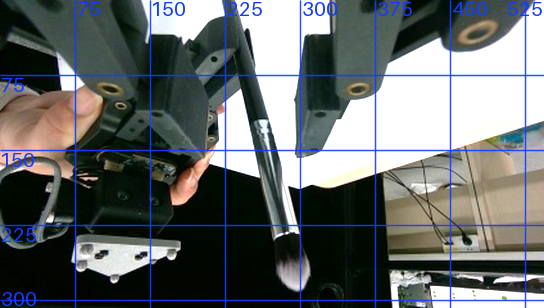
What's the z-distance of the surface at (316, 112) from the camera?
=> 70 millimeters
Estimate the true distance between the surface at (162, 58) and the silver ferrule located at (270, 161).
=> 43 millimeters
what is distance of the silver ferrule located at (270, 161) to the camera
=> 91 millimeters
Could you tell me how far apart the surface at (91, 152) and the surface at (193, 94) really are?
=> 112 millimeters
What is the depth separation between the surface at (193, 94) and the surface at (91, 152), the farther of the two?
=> 75 millimeters
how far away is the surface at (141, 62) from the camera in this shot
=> 70 millimeters
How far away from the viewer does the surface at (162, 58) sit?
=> 74 millimeters
